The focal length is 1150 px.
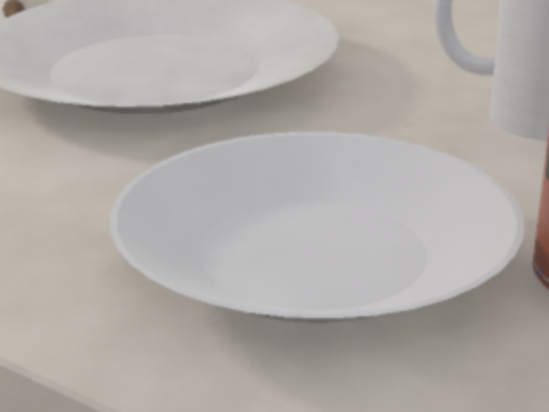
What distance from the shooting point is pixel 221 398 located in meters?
0.407

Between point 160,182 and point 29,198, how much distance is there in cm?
7.5

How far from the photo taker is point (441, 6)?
0.635 m

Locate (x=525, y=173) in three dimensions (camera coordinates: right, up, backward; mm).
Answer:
(122, 16, -576)

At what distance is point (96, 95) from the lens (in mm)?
668

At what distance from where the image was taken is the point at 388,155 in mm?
549

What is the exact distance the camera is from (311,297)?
0.462m

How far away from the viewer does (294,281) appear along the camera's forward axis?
0.473m

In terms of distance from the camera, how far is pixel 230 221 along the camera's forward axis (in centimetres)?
52.2

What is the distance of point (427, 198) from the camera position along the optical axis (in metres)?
0.525

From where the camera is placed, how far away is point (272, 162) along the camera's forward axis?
552 mm

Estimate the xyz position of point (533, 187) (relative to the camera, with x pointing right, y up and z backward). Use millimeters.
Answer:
(123, 9, -562)

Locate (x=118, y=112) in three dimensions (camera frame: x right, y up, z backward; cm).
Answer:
(-8.9, 5.3, -65.1)
